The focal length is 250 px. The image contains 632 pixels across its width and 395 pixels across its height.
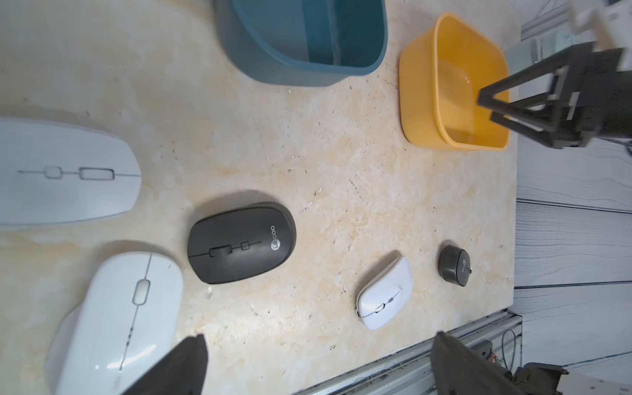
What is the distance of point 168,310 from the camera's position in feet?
0.573

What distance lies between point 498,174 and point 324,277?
20.77 inches

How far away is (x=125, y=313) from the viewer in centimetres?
15.8

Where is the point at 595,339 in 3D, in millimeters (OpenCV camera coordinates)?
(702, 332, 629)

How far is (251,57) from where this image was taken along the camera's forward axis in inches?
7.35

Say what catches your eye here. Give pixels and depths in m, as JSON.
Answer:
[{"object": "glossy white flat oval mouse", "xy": [126, 314], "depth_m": 0.158}, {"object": "beige marbled tabletop", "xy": [333, 179], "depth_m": 0.293}]

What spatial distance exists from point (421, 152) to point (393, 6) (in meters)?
0.204

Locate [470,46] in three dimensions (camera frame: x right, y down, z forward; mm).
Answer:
(247, -228, 406)

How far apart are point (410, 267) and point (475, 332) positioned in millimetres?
293

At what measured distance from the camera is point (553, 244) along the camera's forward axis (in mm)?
658

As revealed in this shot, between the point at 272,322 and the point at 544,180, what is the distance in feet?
2.592

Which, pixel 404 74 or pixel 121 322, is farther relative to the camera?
pixel 404 74

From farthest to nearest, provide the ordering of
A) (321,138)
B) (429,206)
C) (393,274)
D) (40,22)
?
(429,206), (393,274), (321,138), (40,22)

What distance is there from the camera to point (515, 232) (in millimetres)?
672

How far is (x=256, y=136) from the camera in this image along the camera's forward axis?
237 mm

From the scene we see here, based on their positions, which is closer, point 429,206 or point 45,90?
point 45,90

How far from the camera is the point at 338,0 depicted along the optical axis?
27.9 cm

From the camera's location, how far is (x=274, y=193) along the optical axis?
249 mm
